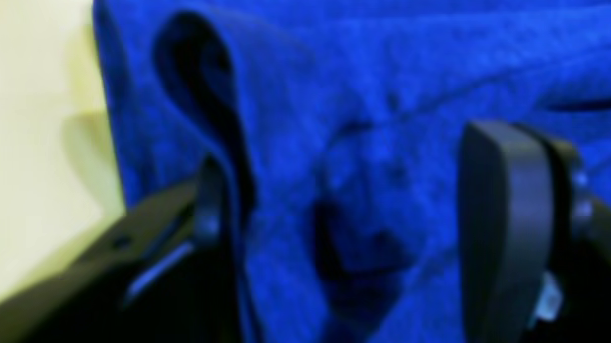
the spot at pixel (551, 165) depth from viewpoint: 3 inches
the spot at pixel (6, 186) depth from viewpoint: 5 inches
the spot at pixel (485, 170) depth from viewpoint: 4 inches
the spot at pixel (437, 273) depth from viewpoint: 6 inches
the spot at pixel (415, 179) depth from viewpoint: 5 inches
